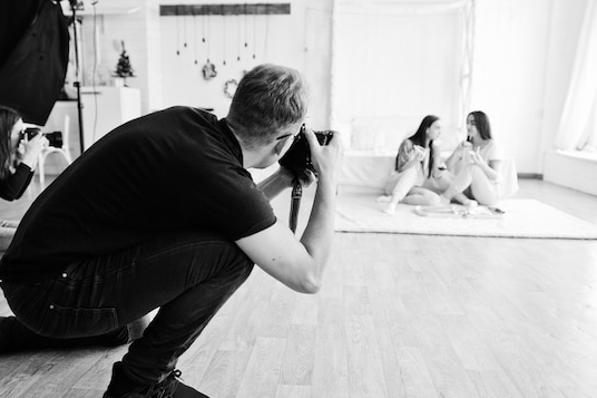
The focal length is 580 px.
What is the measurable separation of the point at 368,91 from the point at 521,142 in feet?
6.12

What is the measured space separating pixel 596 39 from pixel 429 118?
2812 millimetres

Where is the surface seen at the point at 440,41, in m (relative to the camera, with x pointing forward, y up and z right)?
(6.53, 1.76, 1.60)

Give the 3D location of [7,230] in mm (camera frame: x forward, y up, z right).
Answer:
(2529, -138, -1284)

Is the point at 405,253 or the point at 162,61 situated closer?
the point at 405,253

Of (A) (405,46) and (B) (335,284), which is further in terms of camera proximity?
(A) (405,46)

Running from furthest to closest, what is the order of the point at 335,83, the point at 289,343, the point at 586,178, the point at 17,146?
the point at 335,83
the point at 586,178
the point at 17,146
the point at 289,343

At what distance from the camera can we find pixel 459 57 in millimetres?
6518

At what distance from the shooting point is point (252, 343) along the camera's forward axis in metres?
1.85

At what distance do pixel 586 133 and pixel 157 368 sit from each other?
6.12m

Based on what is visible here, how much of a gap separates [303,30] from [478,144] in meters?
3.09

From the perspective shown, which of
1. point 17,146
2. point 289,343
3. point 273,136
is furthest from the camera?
point 17,146

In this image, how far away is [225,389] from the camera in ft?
5.05

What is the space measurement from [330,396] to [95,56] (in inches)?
233

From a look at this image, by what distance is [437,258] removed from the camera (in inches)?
118

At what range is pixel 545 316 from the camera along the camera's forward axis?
2.16 metres

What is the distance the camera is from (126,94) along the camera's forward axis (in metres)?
6.02

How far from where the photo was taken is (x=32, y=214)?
1233 mm

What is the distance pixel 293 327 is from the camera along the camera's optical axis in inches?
78.9

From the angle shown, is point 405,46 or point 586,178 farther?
point 405,46

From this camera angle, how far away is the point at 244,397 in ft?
4.91

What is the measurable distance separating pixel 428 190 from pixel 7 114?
310 cm

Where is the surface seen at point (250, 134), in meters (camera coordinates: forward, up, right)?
(1.28, 0.14, -0.11)
